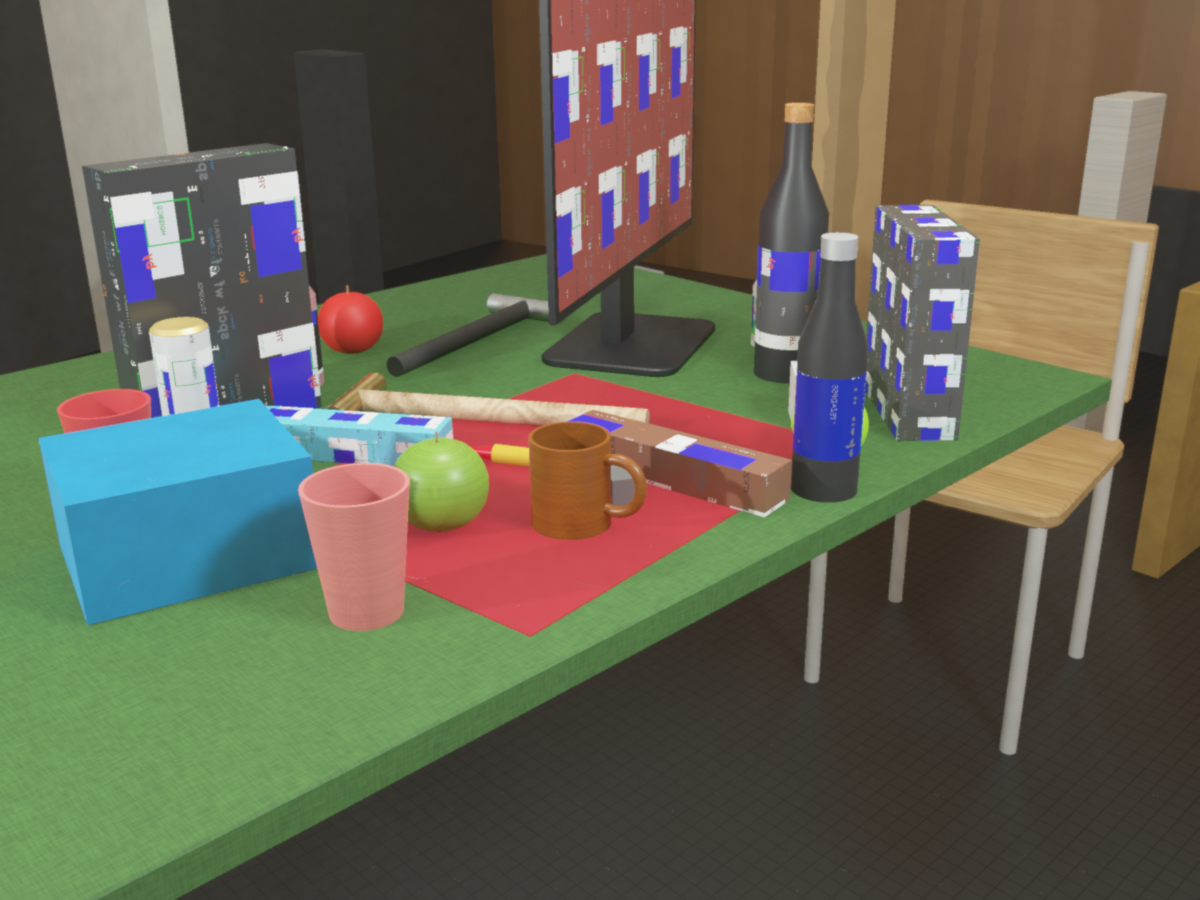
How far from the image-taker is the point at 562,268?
1.242 m

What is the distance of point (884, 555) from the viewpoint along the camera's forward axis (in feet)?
9.157

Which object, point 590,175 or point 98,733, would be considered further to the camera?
point 590,175

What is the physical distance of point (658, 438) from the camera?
1.113m

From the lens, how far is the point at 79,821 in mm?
689

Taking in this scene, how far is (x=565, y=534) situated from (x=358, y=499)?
0.610ft

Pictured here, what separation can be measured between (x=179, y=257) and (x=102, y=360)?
0.388 m

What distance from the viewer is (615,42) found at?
131.4 cm

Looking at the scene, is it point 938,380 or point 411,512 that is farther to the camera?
point 938,380

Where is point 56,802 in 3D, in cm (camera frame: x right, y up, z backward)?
(-31.6, -20.5, -70.5)

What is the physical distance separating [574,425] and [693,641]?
1.484m

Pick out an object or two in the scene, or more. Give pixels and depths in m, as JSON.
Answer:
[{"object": "can", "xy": [183, 365], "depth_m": 1.134}, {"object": "hammer", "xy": [471, 332], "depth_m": 1.506}]

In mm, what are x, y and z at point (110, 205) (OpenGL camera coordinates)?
(-446, 223, -1105)

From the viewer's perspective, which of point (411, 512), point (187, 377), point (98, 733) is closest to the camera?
point (98, 733)

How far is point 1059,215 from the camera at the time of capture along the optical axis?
215.1cm

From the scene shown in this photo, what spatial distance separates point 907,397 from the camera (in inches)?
46.79

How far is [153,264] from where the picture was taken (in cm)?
114.5

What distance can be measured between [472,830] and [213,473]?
1188mm
